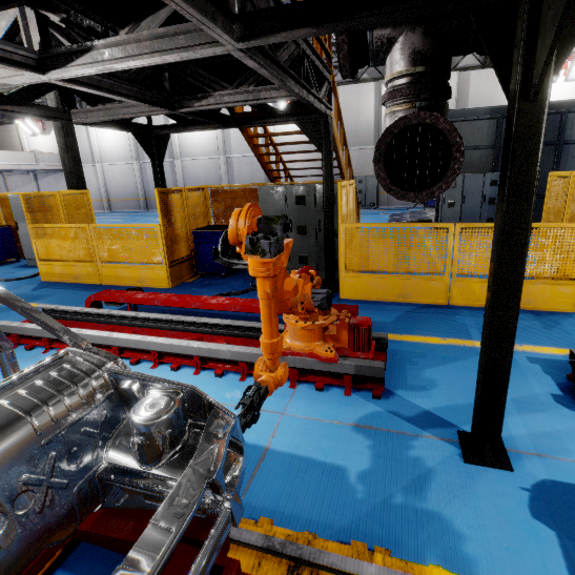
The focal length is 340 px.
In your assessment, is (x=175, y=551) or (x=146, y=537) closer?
(x=146, y=537)

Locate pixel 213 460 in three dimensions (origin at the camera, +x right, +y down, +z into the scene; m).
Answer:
(-0.38, 0.91, 1.85)

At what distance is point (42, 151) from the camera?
102 feet

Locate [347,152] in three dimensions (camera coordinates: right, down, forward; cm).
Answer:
(173, -387, 937)

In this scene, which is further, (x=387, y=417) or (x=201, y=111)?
(x=201, y=111)

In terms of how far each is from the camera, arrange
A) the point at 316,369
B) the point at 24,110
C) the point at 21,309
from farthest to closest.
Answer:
1. the point at 24,110
2. the point at 316,369
3. the point at 21,309

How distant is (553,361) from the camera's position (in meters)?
4.17

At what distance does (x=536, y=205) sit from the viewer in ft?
40.0

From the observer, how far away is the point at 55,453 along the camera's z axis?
1.94 m

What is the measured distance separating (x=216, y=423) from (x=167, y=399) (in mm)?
355

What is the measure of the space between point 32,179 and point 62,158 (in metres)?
27.2

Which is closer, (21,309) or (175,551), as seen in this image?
(175,551)

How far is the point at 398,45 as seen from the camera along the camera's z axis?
2358mm

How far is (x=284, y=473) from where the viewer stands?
2.91 meters

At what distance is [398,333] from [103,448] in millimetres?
4099

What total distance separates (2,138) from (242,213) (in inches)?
1638

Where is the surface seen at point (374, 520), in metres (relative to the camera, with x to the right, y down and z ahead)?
(0.63, 1.66, 2.46)

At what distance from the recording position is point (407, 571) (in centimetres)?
195

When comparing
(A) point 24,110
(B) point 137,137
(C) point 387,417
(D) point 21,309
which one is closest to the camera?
(D) point 21,309

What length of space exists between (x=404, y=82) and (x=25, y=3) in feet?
11.1

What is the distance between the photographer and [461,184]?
1218 centimetres

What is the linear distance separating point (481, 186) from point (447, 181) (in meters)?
12.0

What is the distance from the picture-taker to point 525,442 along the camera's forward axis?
9.88 feet
